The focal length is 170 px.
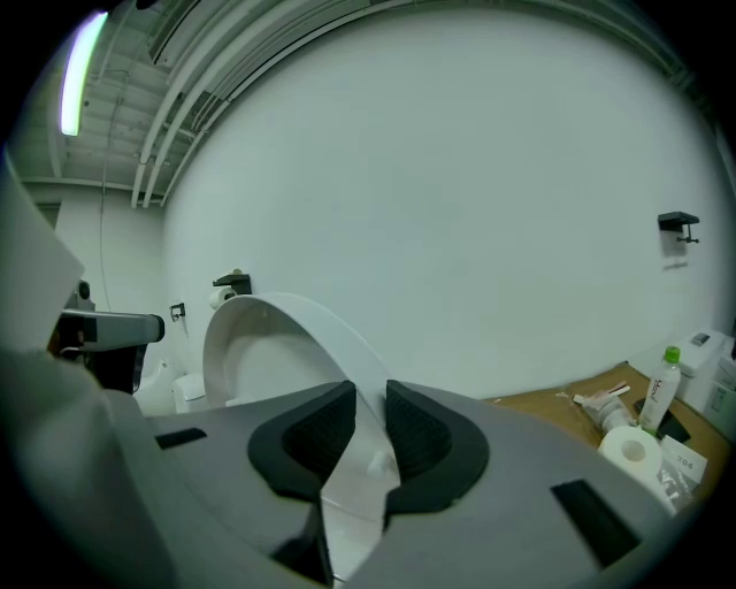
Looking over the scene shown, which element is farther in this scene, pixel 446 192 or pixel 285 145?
pixel 285 145

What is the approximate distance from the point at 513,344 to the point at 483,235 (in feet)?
0.871

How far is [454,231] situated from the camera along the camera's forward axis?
1.181 ft

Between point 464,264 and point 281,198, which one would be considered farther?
point 281,198

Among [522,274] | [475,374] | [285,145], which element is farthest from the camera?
[285,145]

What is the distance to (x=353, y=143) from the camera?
16.45 inches

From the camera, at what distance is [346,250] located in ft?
1.494

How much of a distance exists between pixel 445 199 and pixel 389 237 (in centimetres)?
16.4

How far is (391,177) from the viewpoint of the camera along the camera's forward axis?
39.4cm

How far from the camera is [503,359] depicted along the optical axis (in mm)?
343

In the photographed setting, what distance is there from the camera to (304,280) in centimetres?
51.3

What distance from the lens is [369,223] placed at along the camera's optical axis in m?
0.427

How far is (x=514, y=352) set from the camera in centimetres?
33.2

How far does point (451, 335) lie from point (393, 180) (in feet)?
1.351

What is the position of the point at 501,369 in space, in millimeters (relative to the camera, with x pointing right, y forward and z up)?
(323, 344, -183)

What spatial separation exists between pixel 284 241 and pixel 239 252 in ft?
0.950

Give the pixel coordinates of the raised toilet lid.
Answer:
[276,334]

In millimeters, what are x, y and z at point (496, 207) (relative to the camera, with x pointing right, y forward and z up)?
(289, 320, 201)
